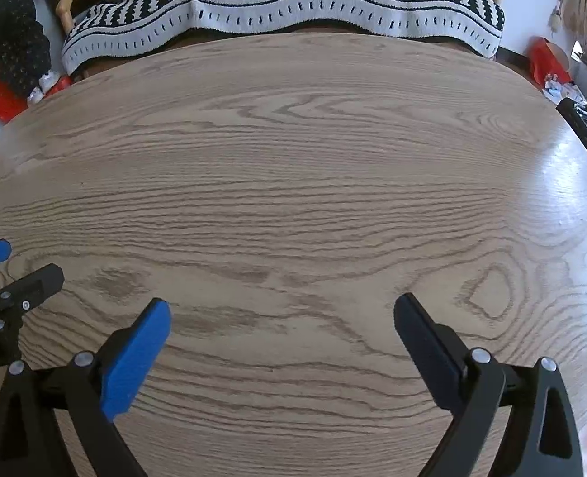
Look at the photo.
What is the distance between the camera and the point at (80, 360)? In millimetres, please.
60
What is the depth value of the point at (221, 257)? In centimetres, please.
17.4
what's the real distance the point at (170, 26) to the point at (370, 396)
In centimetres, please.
99.1
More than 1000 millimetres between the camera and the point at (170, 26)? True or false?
False
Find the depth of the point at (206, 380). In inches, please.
5.5
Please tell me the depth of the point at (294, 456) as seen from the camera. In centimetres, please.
11.7
